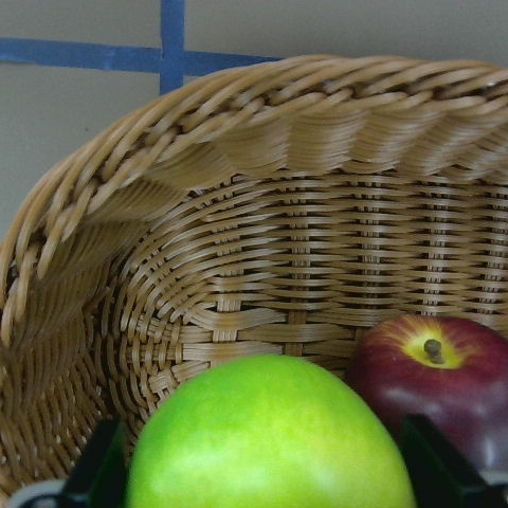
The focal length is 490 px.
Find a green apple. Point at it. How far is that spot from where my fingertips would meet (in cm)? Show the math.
Where the fingertips would meet: at (259, 431), depth ~ 16.0 cm
Green apple: at (267, 431), depth ~ 12.8 cm
Ahead = object depth - fingertip depth = 12.8 - 16.0 = -3.2 cm
Right of the fingertips ~ 0.0 cm
Down from the fingertips ~ -1.2 cm
Distance = sqrt(ahead**2 + right**2 + down**2) = sqrt((-3.2)**2 + 0.0**2 + (-1.2)**2) = 3.4 cm
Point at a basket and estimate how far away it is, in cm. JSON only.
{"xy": [290, 203], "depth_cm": 21.6}
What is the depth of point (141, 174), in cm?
14.8
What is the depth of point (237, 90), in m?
0.14
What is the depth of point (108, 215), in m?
0.17
